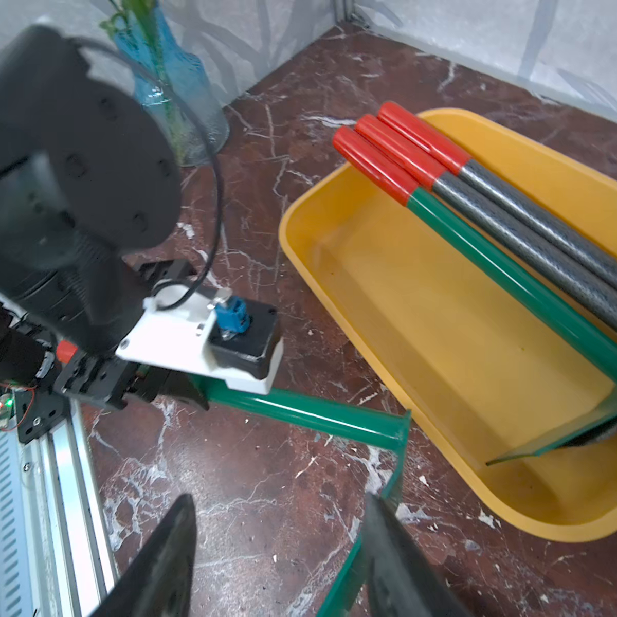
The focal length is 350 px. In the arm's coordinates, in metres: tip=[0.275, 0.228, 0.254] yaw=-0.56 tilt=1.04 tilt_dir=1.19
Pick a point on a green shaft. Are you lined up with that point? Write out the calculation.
Green shaft: pixel (608, 356)
Where the gripper would land if lowered vertically: (360, 528)
Error right in the image ~ 0.205 m
Error up in the image ~ 0.108 m
Image right, in the arm's axes = (cos(yaw), sin(yaw)) = (cos(-0.56), sin(-0.56)) = (0.847, -0.531)
Image up, in the arm's axes = (-sin(yaw), cos(yaw)) = (0.531, 0.847)
Move = error right * image right + error up * image up = 0.205 * (0.847, -0.531) + 0.108 * (0.531, 0.847) = (0.231, -0.017) m
Goal = tip + move = (0.275, 0.228) + (0.231, -0.017) = (0.506, 0.211) m
Distance to move = sqrt(0.231**2 + (-0.017)**2) = 0.232 m
Lined up (within 0.02 m)? 0.232 >= 0.02, so no
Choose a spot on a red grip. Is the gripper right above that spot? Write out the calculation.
Red grip: pixel (402, 121)
Where the gripper would land if lowered vertically: (360, 528)
Error right in the image ~ 0.093 m
Error up in the image ~ 0.349 m
Image right, in the arm's axes = (cos(yaw), sin(yaw)) = (cos(-0.56), sin(-0.56)) = (0.847, -0.531)
Image up, in the arm's axes = (-sin(yaw), cos(yaw)) = (0.531, 0.847)
Move = error right * image right + error up * image up = 0.093 * (0.847, -0.531) + 0.349 * (0.531, 0.847) = (0.264, 0.246) m
Goal = tip + move = (0.275, 0.228) + (0.264, 0.246) = (0.539, 0.474) m
Distance to move = sqrt(0.264**2 + 0.246**2) = 0.361 m
Lined up (within 0.02 m)? 0.361 >= 0.02, so no
